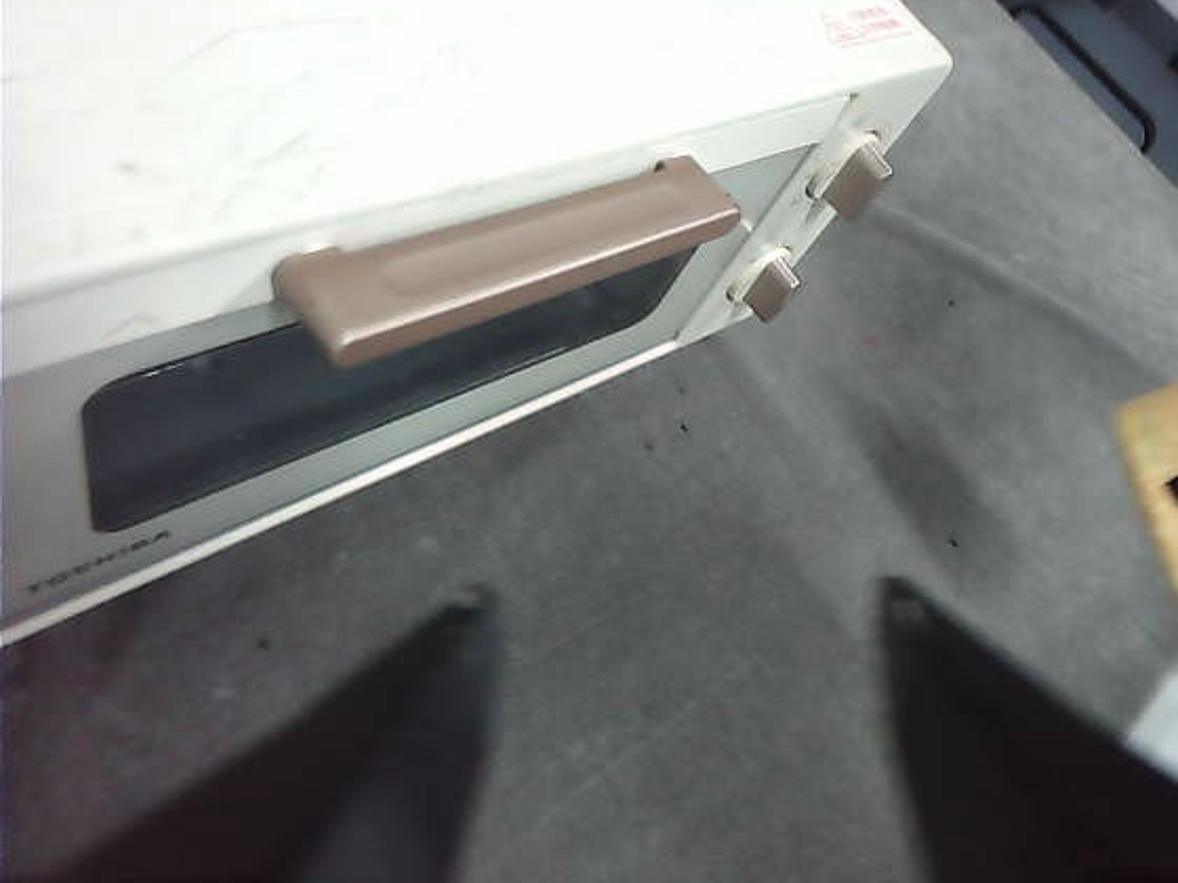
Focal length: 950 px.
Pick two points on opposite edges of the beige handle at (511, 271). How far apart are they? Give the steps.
True span ≈ 2.7 cm
Endpoints: (497, 214), (521, 308)
Span in the image = √((521 - 497)² + (308 - 214)²) = 97 px
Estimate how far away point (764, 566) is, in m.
0.463
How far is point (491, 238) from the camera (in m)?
0.249
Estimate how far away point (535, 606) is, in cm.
40.1
